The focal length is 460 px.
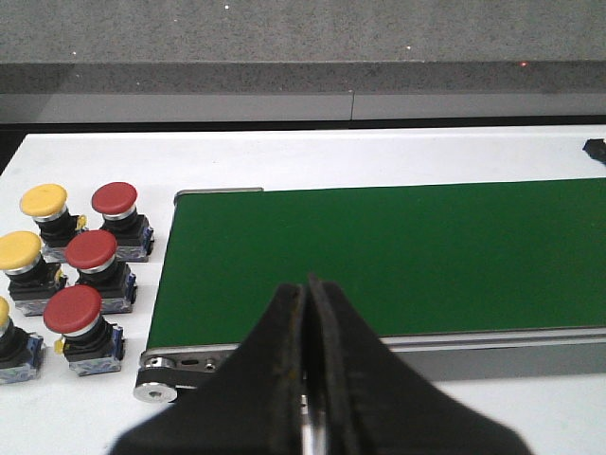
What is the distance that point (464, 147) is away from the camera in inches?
22.52

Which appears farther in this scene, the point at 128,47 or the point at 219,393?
the point at 128,47

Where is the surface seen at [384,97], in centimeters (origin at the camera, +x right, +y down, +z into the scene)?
(10.0, -13.5, 57.6)

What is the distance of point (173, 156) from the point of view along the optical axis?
562mm

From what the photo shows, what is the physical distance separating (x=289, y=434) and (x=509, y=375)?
0.36 meters

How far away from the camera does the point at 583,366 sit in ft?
1.20

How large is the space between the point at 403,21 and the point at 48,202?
46.9 centimetres

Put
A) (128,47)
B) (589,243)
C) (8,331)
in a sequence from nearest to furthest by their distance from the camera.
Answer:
1. (8,331)
2. (589,243)
3. (128,47)

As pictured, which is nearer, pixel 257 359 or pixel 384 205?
pixel 257 359

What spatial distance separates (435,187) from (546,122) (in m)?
0.29

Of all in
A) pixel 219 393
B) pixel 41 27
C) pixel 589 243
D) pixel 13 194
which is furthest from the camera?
pixel 41 27

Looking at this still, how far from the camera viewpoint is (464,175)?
536 mm

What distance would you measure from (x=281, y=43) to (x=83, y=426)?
44.2 centimetres

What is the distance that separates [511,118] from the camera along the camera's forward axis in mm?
609

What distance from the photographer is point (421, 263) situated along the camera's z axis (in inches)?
14.29

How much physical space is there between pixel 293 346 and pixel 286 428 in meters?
0.02

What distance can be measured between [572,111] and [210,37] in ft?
1.54

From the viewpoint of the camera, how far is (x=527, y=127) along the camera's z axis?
23.62 inches

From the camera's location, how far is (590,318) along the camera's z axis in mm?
327

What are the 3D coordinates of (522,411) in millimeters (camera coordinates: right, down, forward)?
(162, 152, 348)

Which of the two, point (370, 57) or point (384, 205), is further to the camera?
point (370, 57)

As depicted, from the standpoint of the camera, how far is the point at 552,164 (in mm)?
549

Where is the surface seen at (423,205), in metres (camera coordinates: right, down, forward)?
(0.105, -0.001, 0.408)
